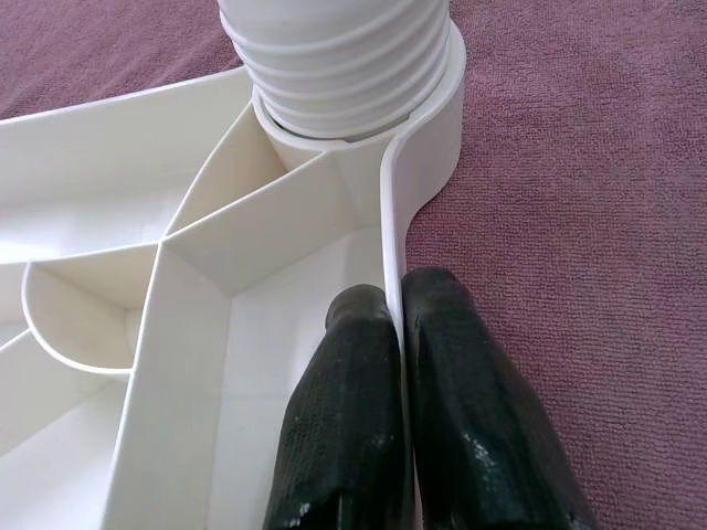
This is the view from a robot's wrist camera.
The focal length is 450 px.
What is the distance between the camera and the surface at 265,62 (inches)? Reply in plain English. It's 3.6 inches away.
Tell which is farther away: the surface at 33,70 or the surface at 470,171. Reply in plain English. I'd go with the surface at 33,70.
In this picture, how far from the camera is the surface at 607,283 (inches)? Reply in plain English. Roughly 4.3 inches from the viewpoint.
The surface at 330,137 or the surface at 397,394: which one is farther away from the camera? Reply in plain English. the surface at 330,137
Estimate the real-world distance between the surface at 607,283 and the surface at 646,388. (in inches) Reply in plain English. ~1.0 inches
